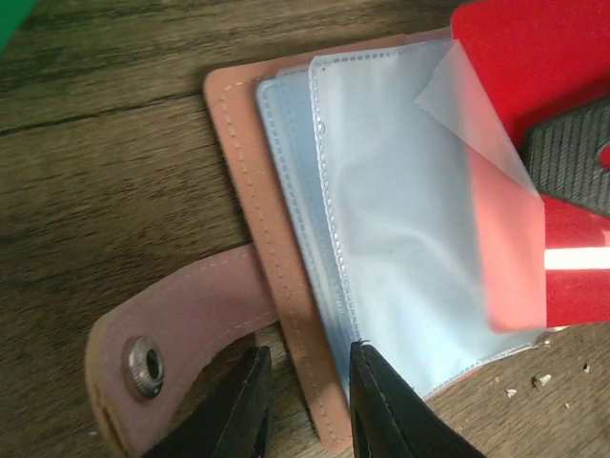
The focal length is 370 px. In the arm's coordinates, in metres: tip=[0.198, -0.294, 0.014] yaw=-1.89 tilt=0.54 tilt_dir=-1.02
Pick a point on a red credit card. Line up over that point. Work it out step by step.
Red credit card: at (538, 54)
Spot straight below the gripper: (303, 360)
Offset right in the image ≈ 0.049 m
Offset up in the image ≈ 0.076 m
Image right, in the arm's axes = (cos(yaw), sin(yaw)) = (cos(-1.89), sin(-1.89)) = (-0.314, -0.949)
Image up, in the arm's axes = (-sin(yaw), cos(yaw)) = (0.949, -0.314)
Move = offset right × image right + offset up × image up = 0.049 × (-0.314, -0.949) + 0.076 × (0.949, -0.314) = (0.057, -0.070) m
Goal = tip + move = (0.198, -0.294) + (0.057, -0.070) = (0.255, -0.364) m
Length of the move = √(0.057² + (-0.070)²) = 0.090 m
Lined up before the move (within 0.02 m)? 0.090 ≥ 0.02, so no
